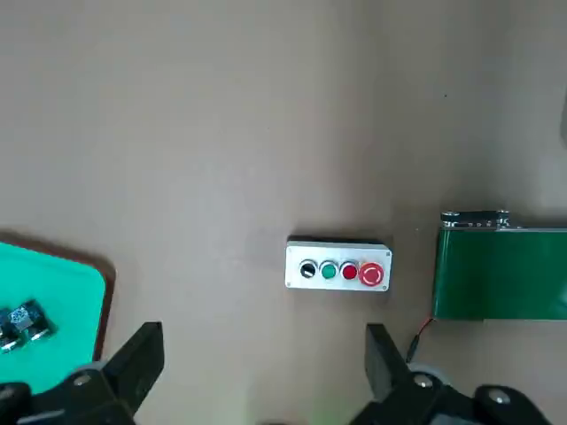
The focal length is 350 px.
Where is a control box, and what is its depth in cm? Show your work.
Position in the image: (339, 265)
Endpoints: (285, 261), (391, 266)
Apparent size = sqrt((391 - 285)^2 + (266 - 261)^2) = 106 px
Real size ≈ 17.0 cm
Distance from the camera = focal length * real size / apparent size = 350 * 17.0 / 106 = 56.1 cm
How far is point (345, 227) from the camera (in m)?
0.611
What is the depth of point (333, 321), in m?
0.646
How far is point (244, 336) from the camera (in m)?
0.655
